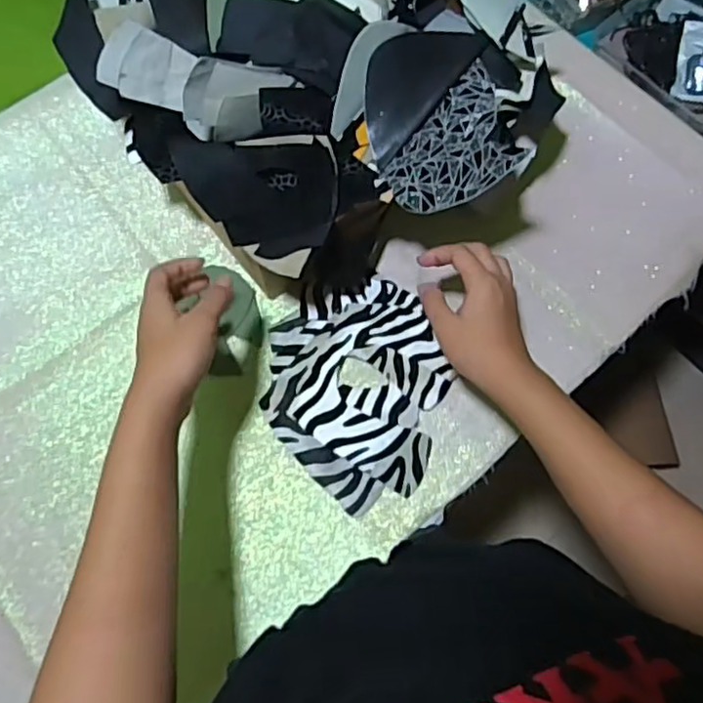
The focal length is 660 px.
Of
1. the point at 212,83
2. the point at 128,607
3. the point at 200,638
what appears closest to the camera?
the point at 128,607

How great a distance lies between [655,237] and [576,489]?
0.310 meters

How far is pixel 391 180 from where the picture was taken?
0.518m

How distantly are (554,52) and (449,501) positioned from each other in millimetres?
486

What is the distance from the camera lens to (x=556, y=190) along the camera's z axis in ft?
2.110

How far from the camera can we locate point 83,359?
612mm

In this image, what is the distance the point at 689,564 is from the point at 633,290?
0.305 meters

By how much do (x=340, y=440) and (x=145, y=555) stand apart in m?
0.220

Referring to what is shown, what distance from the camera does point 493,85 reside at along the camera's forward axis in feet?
1.643

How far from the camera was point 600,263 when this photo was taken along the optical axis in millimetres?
628

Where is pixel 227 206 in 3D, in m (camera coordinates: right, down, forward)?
(-0.100, -0.119, 0.517)

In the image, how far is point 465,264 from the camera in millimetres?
497

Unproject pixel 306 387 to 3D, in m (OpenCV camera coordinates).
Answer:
(-0.039, 0.026, 0.591)

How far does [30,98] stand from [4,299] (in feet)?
0.752

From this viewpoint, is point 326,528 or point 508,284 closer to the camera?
point 508,284

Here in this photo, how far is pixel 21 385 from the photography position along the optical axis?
0.605 m

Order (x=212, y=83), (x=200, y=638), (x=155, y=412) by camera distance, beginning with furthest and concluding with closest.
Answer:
(x=200, y=638) > (x=212, y=83) > (x=155, y=412)

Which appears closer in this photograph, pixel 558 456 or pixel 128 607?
pixel 128 607

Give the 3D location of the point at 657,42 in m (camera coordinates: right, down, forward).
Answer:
(0.386, -0.389, 0.762)

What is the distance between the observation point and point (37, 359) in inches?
24.01

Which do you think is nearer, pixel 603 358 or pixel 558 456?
pixel 558 456

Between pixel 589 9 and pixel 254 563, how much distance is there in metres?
0.776

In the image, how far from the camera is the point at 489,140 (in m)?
0.486
